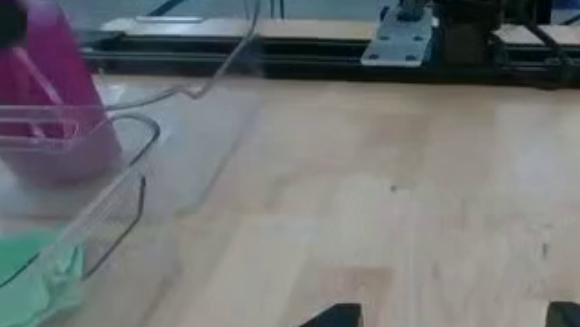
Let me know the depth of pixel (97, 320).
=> It's about 335mm away.
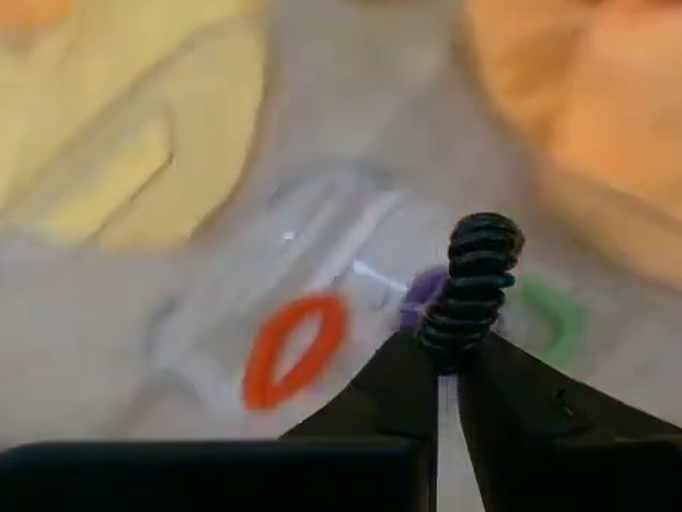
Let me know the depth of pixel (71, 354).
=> It's about 213mm away.
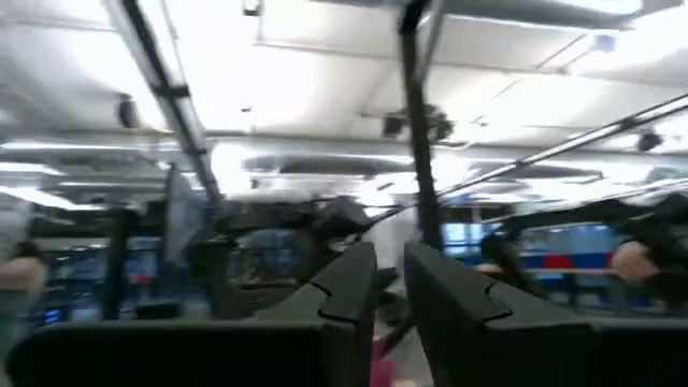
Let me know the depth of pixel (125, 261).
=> It's about 954mm away.
